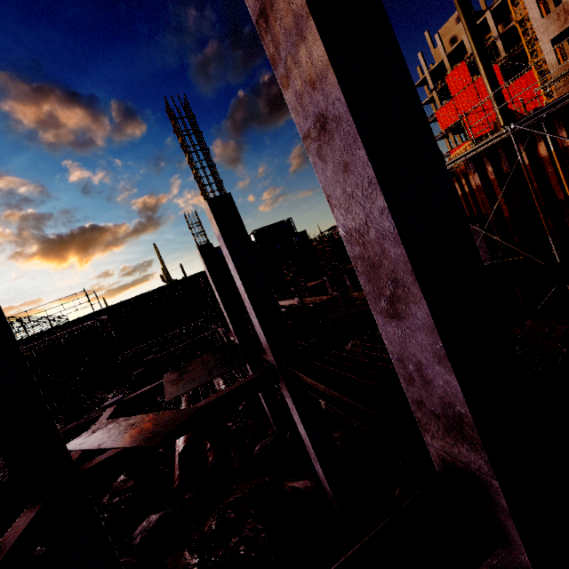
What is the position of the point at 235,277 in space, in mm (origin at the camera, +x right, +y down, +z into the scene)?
(-1197, -162, 6902)

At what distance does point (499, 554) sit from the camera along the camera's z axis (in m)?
2.15

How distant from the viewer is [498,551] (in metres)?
2.15

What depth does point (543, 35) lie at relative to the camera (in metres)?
23.8

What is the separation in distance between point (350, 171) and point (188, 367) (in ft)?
34.2

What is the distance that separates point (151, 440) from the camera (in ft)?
17.4

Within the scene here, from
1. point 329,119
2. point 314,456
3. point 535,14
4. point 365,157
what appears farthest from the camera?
point 535,14

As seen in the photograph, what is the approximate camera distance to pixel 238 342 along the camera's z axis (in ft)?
37.0

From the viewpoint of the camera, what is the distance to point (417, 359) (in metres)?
2.11

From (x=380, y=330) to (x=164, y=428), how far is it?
5142mm

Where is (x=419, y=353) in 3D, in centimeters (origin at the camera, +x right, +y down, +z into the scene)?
(98, 50, 207)

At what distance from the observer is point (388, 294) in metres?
2.12

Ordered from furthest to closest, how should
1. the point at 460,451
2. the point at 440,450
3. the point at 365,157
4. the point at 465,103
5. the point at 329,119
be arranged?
the point at 465,103 → the point at 440,450 → the point at 460,451 → the point at 329,119 → the point at 365,157

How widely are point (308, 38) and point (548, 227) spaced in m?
8.93

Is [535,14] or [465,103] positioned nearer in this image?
[535,14]

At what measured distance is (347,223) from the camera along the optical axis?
2.22 metres

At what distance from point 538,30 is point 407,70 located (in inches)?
1424

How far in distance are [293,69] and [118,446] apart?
6906 millimetres

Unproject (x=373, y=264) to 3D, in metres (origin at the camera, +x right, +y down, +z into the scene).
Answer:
(0.67, -0.15, 2.13)

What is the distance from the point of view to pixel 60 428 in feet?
42.4

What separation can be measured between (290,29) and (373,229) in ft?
4.87

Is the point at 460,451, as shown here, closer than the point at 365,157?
No

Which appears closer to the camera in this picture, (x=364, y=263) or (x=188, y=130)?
(x=364, y=263)
